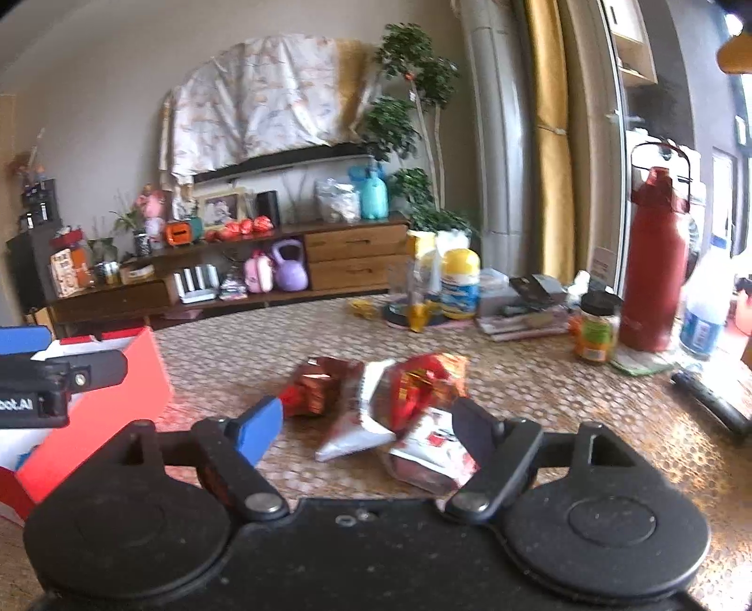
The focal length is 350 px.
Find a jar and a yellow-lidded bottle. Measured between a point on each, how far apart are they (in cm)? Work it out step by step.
Jar: at (599, 325), depth ≈ 37.1 cm
Yellow-lidded bottle: at (460, 263), depth ≈ 51.6 cm
Difference in the image plane ≈ 17.5 cm
Depth difference = 51.6 − 37.1 = 14.5 cm
Straight-line distance = √(difference in the image plane² + depth difference²) = √(17.5² + 14.5²) = 22.7 cm
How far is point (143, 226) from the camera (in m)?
1.776
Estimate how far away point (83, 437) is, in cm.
23.2
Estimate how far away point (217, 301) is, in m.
1.761
